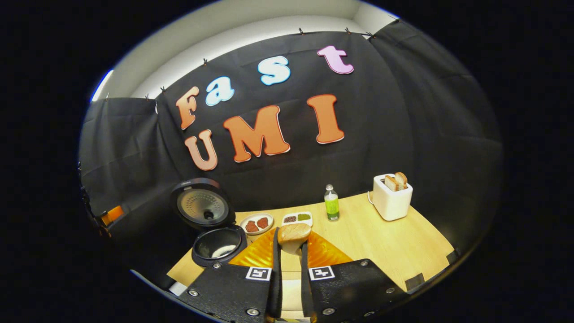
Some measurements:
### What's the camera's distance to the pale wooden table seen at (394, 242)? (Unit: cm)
About 32.8 centimetres from the camera.

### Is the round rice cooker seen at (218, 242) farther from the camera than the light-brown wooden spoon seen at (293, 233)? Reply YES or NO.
YES

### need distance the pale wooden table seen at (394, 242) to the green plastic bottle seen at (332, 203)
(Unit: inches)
About 13.4 inches apart.

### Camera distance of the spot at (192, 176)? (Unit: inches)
About 41.0 inches.

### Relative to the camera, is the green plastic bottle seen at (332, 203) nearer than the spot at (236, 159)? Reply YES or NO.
YES

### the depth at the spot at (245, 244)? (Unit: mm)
Estimated at 379 millimetres.

